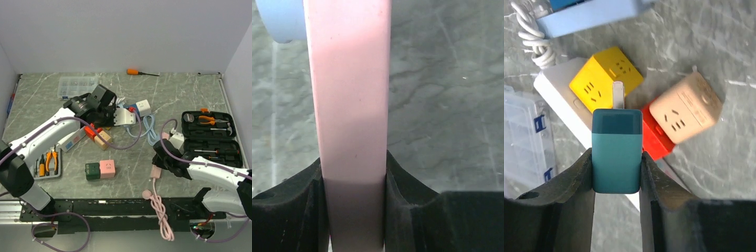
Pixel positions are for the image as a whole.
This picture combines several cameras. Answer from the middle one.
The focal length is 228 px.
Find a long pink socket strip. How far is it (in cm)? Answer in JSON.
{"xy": [350, 89], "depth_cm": 8.1}
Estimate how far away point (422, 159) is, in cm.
15.1
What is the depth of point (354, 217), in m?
0.10
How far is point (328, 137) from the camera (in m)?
0.09
